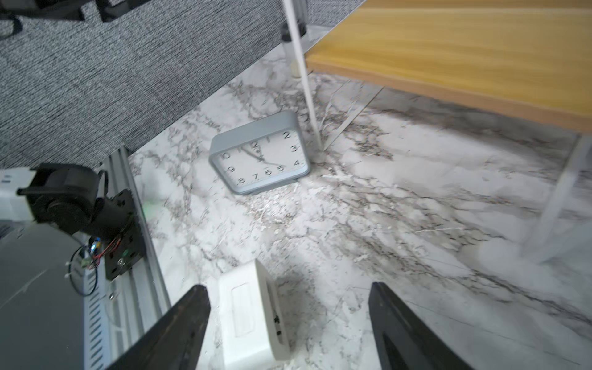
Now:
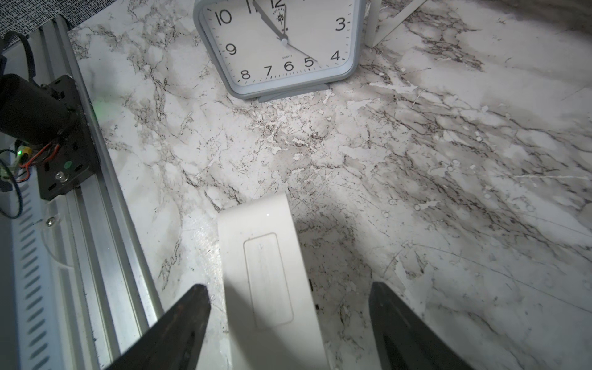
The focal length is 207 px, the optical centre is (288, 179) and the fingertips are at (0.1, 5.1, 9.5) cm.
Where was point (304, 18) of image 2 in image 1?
[272, 148]
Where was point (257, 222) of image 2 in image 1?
[239, 277]
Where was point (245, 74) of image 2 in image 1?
[241, 180]
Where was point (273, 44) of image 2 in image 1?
[256, 163]
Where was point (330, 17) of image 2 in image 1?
[287, 146]
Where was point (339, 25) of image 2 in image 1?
[293, 149]
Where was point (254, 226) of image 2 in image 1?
[237, 279]
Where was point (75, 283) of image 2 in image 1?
[126, 341]
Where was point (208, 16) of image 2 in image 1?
[216, 157]
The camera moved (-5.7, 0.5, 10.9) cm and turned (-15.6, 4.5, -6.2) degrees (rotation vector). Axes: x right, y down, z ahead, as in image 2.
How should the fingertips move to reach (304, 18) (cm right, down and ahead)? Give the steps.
Match in image 1: (272, 148)
Lens distortion: small, but non-square pixels can throw off triangulation
Depth by eye: about 19.3 cm
Right of the camera: about 1.5 cm
Down from the camera: about -14.0 cm
Offset = (right, down, depth) - fingertips = (1.5, -14.0, 19.3) - (0.1, 5.1, 9.5) = (1.4, -19.1, 9.8) cm
Would the fingertips close on that exact spot? no
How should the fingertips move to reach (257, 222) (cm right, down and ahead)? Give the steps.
Match in image 1: (239, 277)
Lens distortion: small
With the camera's turn undone = (239, 277) rotated by (15.6, -4.5, 6.2) degrees = (219, 210)
Parallax in x = 219 - 257 = -38 px
Pixels from centre = 219 - 288 = -69 px
Depth = (focal length * move right - pixels from centre * move ahead) / parallax = (207 * (-5.7) - (-69) * 10.9) / (-38) = (-1179.9 - (-752.1)) / (-38) = -427.8 / (-38) = 11.3 cm
Right of the camera = (x - centre x) * depth / focal length = (257 - 288) * 11.3 / 207 = -1.7 cm
Down from the camera = (y - centre y) * depth / focal length = (222 - 179) * 11.3 / 207 = 2.3 cm
Offset = (right, down, depth) - fingertips = (-1.7, 2.3, 11.3) - (0.1, 5.1, 9.5) = (-1.8, -2.8, 1.8) cm
Would the fingertips close on that exact spot? no
